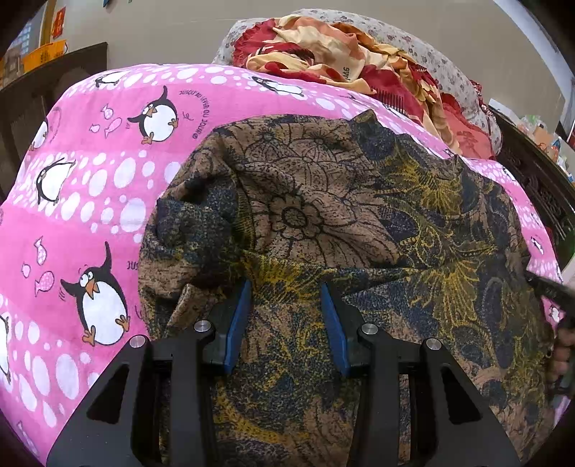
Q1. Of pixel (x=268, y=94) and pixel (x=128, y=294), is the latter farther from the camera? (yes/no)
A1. no

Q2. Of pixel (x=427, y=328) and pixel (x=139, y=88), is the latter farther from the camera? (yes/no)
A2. yes

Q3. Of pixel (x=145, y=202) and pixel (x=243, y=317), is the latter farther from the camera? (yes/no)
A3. no

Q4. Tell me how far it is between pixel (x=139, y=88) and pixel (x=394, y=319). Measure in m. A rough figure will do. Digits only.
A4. 0.26

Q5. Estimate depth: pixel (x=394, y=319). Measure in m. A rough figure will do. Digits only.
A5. 0.10

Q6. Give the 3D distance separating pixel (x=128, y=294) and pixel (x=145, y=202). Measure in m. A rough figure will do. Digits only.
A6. 0.06

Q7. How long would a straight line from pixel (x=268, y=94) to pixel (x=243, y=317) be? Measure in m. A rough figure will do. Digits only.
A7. 0.16

